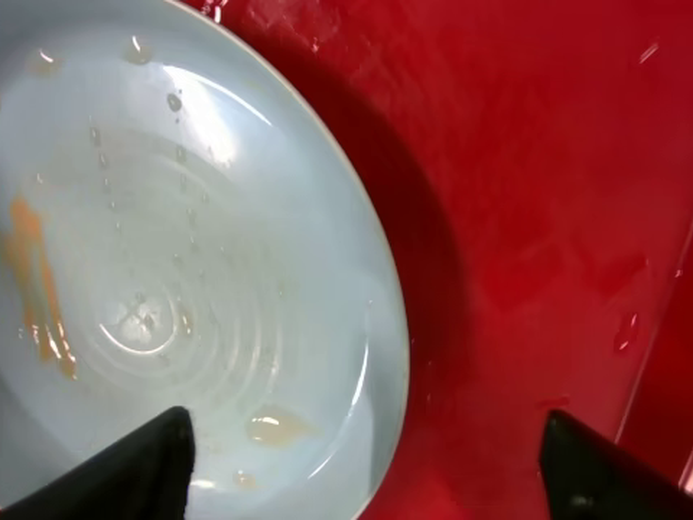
**Question:** If you faced the camera, which of your ears, right or left, would be farther from the plate at (155, 272)? Answer in JSON.
**Answer:** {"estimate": "left"}

**Question:** Drag the plate at (155, 272) horizontally toward the nearest side edge of the frame. Which of its sides is at the back, right or left? Answer in JSON.
**Answer:** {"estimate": "right"}

